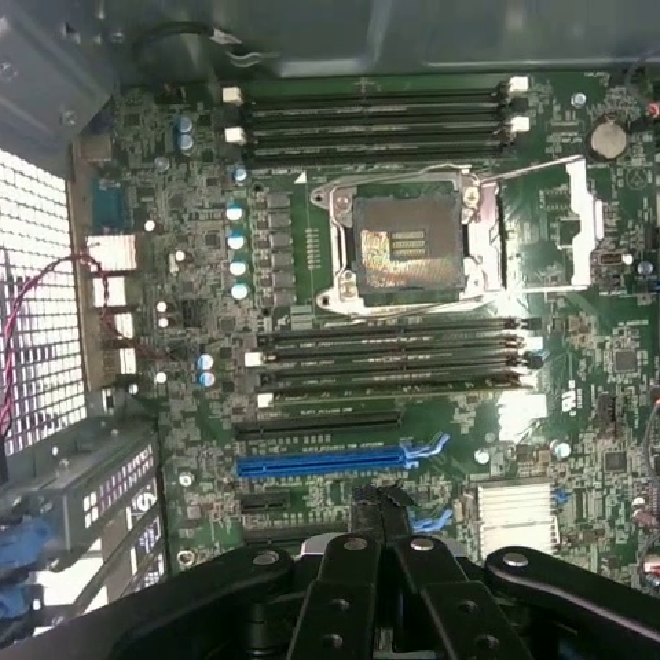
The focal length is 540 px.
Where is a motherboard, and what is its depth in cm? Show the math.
Pixel: (396, 275)
Endpoints: (138, 335), (654, 326)
Size in pixels = sqrt((654 - 138)^2 + (335 - 326)^2) = 516 px
True size: about 28.5 cm
Depth = focal length * true size / size in pixels = 540 * 28.5 / 516 = 29.8 cm
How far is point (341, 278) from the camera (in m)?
0.290
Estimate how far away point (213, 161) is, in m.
0.286
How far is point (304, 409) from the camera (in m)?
0.296
